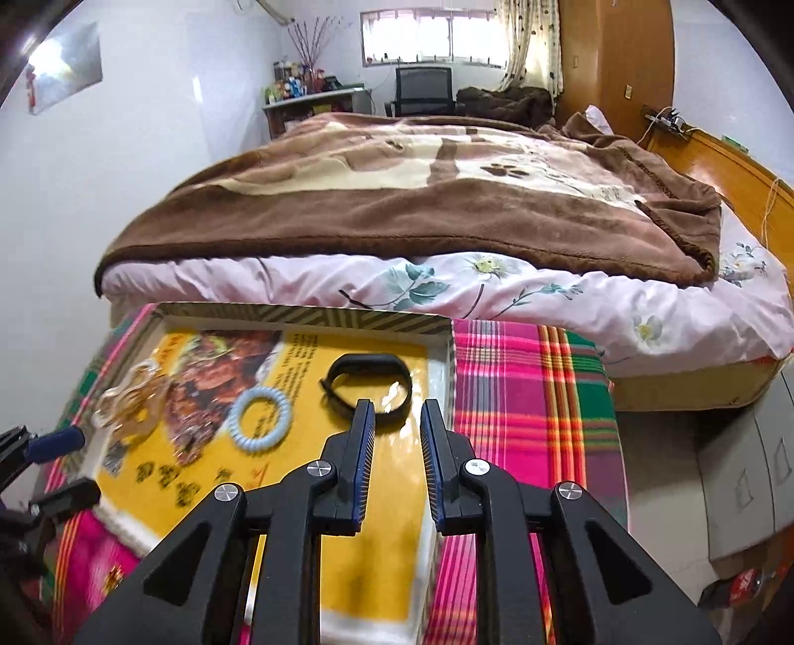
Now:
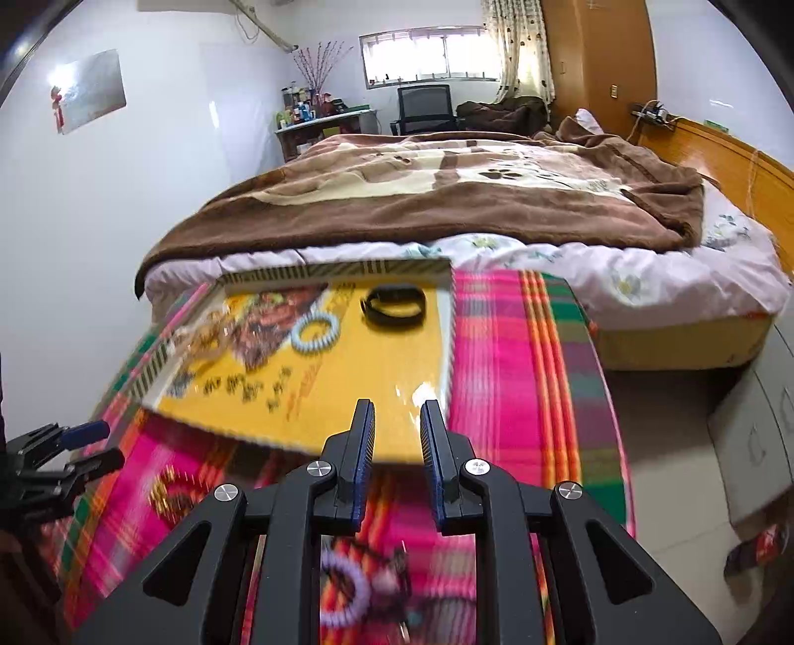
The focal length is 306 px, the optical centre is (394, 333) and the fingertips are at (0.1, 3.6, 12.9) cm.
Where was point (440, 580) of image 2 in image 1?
out of view
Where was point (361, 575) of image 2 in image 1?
out of view
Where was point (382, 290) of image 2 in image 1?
[350, 363]
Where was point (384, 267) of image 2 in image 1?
[356, 320]
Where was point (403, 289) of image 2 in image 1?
[379, 362]
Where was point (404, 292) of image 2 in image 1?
[380, 368]
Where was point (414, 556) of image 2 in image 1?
out of view
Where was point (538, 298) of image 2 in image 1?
[563, 376]
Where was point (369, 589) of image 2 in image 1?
out of view
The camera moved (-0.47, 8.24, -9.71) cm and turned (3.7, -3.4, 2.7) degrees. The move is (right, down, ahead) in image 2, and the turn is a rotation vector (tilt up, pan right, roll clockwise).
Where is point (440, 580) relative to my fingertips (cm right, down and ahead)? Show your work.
Same point in image 1: out of view, so can't triangulate
Depth ≈ 13.8 cm
Right of the camera ≈ 2.8 cm
Down from the camera ≈ 14.9 cm
Offset = (right, down, depth) − fingertips = (2.8, 14.9, 13.8) − (0.1, 3.6, 12.9) = (2.7, 11.3, 0.9) cm
Between the fingers? no
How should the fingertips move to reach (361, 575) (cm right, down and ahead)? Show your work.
Same point in image 1: out of view, so can't triangulate
Depth ≈ 13.8 cm
Right of the camera ≈ -2.0 cm
Down from the camera ≈ 14.3 cm
Offset = (right, down, depth) − fingertips = (-2.0, 14.3, 13.8) − (0.1, 3.6, 12.9) = (-2.1, 10.7, 0.9) cm
Between the fingers? no
